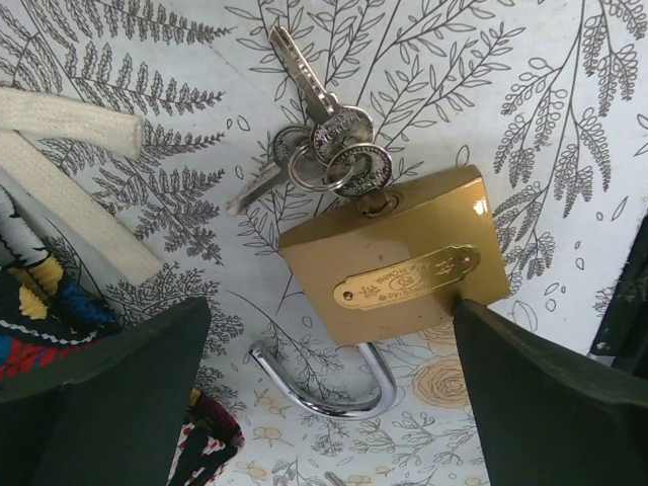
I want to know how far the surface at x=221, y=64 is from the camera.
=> Approximately 124 mm.
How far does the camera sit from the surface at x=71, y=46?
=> Approximately 125 mm.
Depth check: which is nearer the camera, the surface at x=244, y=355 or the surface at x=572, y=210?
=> The surface at x=572, y=210.
